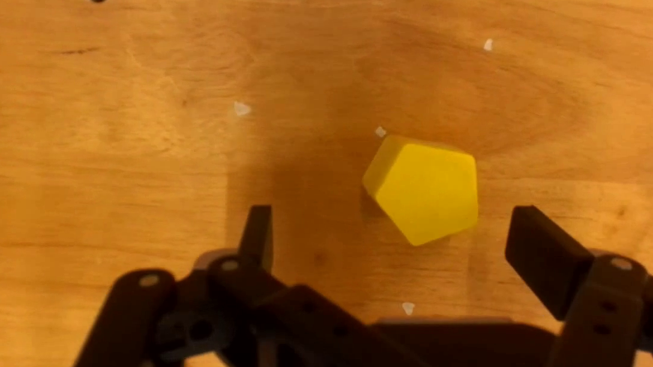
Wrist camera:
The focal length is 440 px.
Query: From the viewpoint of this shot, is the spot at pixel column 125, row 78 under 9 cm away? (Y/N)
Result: N
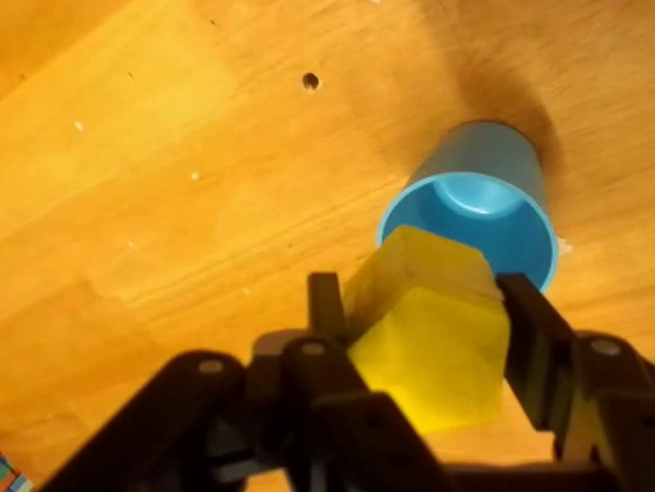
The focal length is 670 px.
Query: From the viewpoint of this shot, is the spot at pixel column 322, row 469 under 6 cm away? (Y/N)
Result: N
